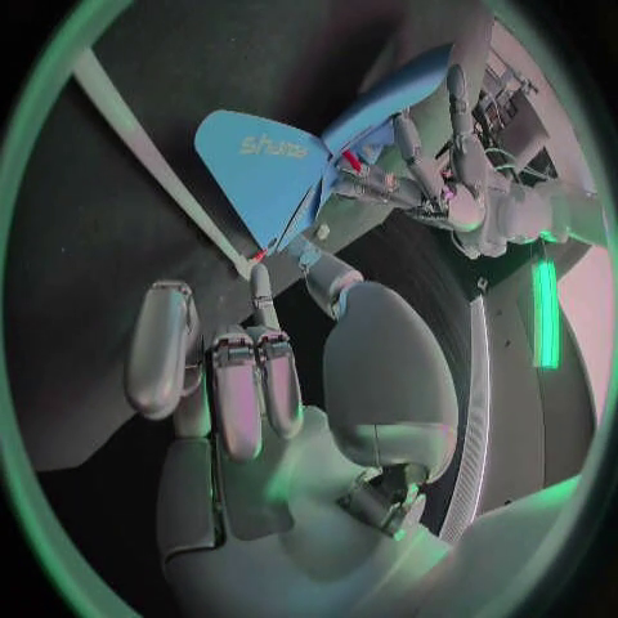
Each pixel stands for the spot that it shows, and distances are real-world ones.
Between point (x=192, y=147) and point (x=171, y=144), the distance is 12 mm.
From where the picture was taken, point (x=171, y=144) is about 57 mm away.
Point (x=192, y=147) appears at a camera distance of 67 mm.
